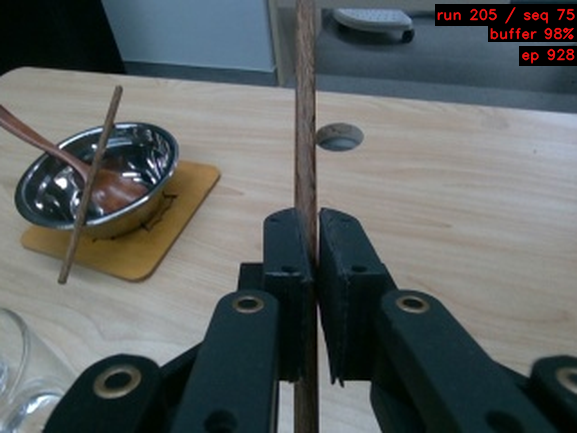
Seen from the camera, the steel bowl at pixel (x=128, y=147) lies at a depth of 363 millimetres.
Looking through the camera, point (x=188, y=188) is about 363 millimetres away.
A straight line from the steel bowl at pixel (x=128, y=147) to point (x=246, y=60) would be 1405 millimetres long.
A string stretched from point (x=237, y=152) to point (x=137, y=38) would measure 1650 millimetres.
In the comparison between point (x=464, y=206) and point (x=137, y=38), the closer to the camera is point (x=464, y=206).
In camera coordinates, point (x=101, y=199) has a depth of 329 millimetres.
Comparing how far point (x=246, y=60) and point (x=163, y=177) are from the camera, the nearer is point (x=163, y=177).
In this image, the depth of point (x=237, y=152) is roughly 401 millimetres.
